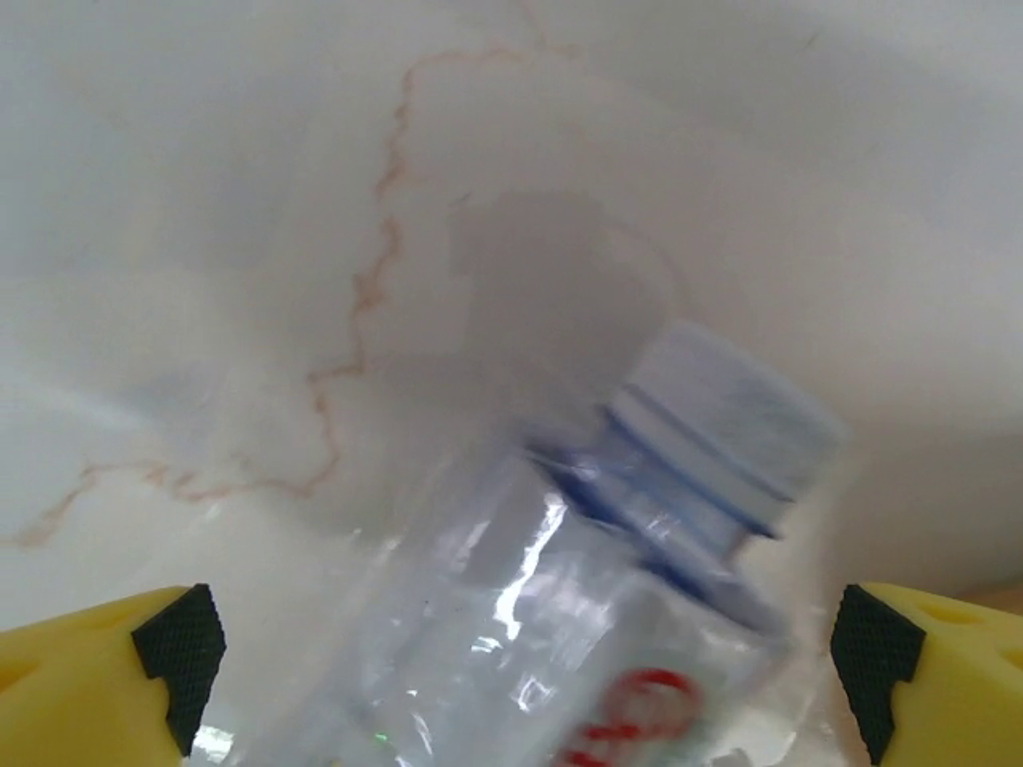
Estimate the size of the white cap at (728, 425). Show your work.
Physical span ≈ 4.2 cm
Endpoints: (639, 361), (809, 483)
Span in the image = √((809 - 639)² + (483 - 361)²) = 209 px
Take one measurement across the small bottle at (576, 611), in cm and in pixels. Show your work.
Physical span ≈ 7.2 cm
Endpoints: (442, 504), (714, 721)
Span in the image = √((714 - 442)² + (721 - 504)²) = 348 px
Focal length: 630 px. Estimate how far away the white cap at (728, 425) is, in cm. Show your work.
Distance = focal length · physical span / span in the image = 630 · 4.2 / 209 = 12.7 cm
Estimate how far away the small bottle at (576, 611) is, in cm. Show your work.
Distance = focal length · physical span / span in the image = 630 · 7.2 / 348 = 13.0 cm
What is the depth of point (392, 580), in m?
0.13
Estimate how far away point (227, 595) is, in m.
0.13
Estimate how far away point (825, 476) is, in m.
0.13
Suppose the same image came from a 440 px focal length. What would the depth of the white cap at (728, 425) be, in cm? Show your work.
Distance = focal length · physical span / span in the image = 440 · 4.2 / 209 = 8.8 cm
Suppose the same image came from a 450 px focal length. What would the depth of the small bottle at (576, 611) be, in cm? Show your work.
Distance = focal length · physical span / span in the image = 450 · 7.2 / 348 = 9.3 cm
